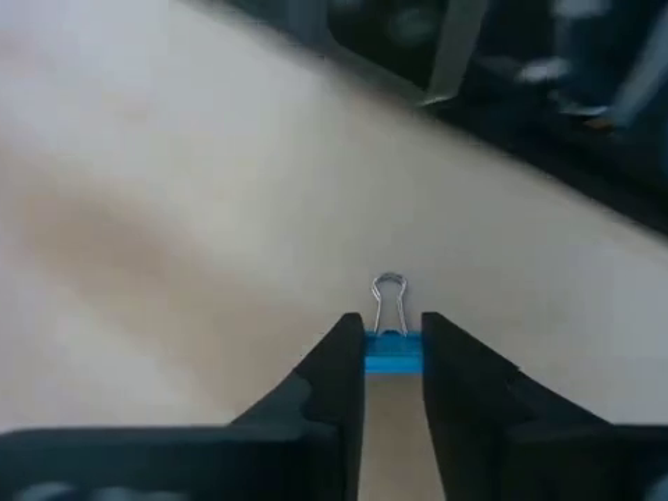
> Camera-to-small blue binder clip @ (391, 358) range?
The distance between the lens and the small blue binder clip @ (391, 358) is 9.8 cm.
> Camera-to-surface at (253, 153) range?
The distance between the lens and the surface at (253, 153) is 13.1 cm.
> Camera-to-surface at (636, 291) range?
The distance between the lens and the surface at (636, 291) is 11.1 cm.
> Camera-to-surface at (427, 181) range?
The distance between the lens and the surface at (427, 181) is 12.4 cm.
